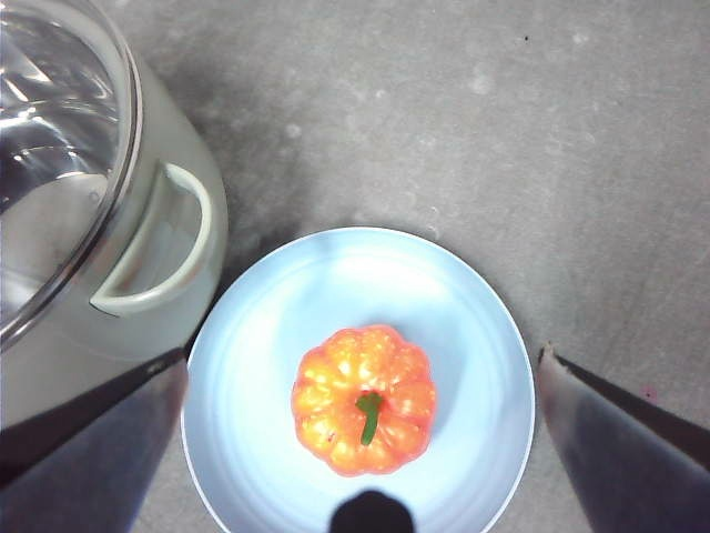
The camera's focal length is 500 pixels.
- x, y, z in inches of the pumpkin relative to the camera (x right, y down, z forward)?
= 0.0, 2.6, 9.9
